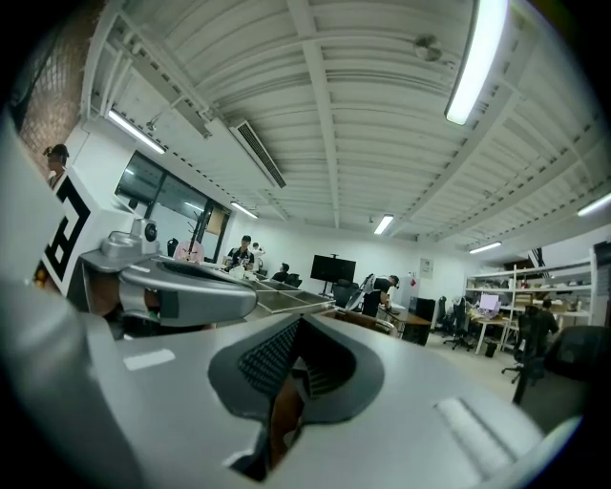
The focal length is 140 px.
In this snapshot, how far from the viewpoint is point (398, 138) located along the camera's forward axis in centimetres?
164.5

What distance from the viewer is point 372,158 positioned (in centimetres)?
215.0

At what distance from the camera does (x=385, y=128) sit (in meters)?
1.570
